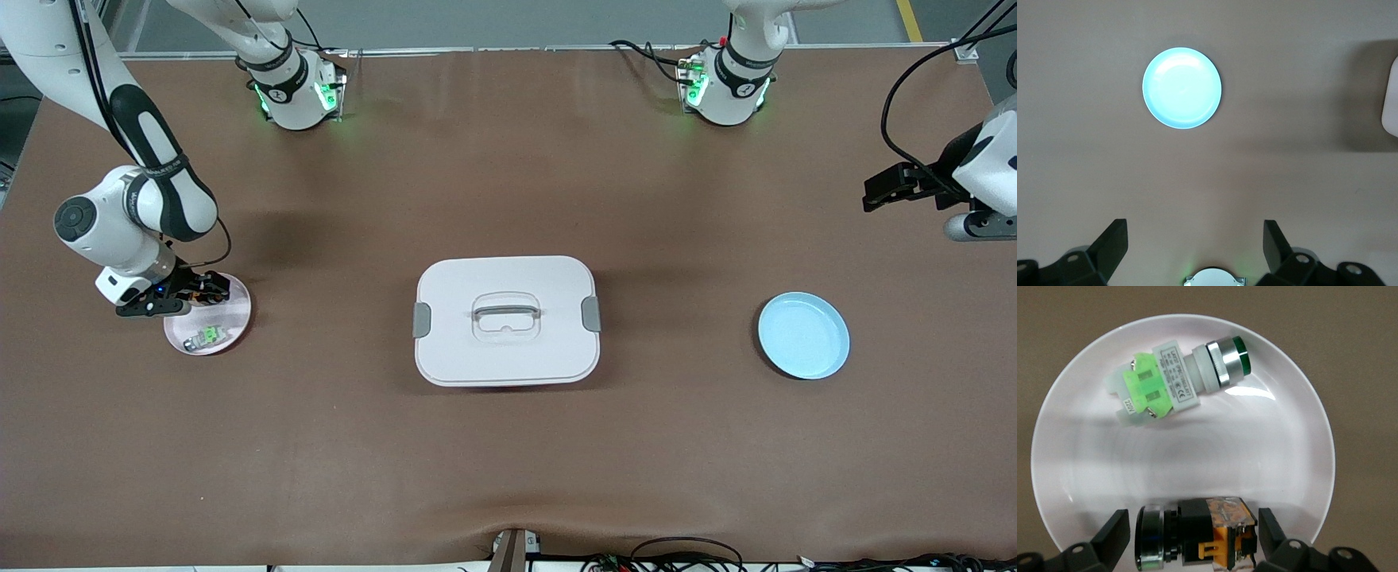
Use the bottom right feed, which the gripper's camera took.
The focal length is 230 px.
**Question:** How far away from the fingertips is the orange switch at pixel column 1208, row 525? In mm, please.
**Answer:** about 38 mm

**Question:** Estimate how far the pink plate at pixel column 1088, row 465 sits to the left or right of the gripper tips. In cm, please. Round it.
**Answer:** left by 7 cm

